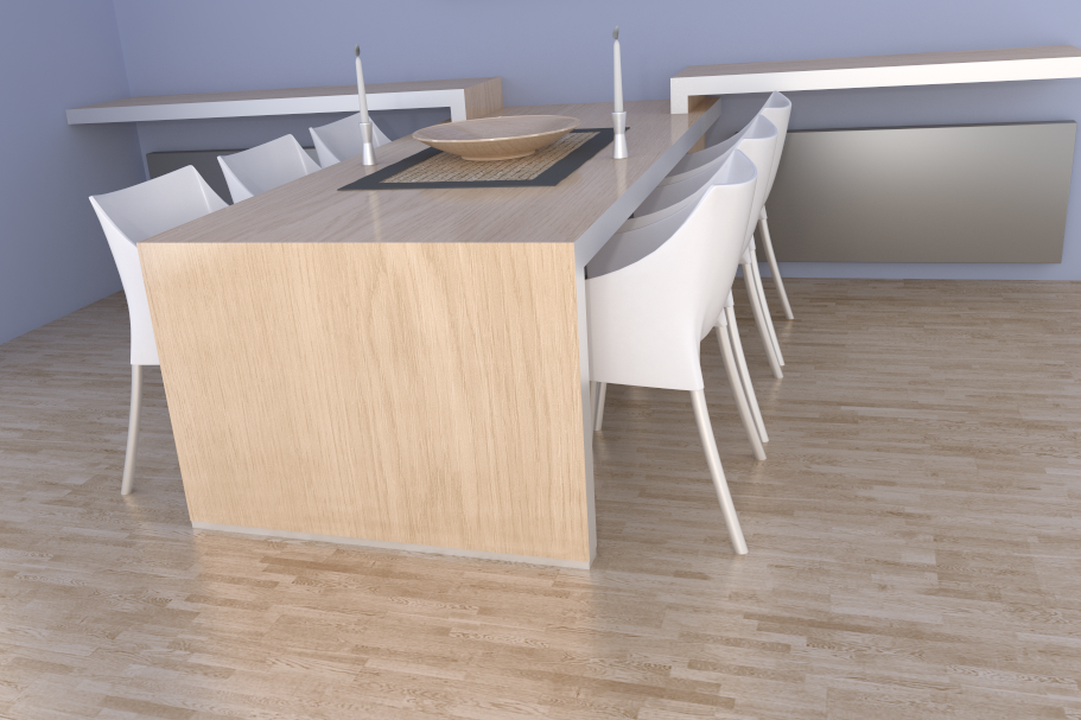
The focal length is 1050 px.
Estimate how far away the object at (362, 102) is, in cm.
309.6
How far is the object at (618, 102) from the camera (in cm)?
284.2
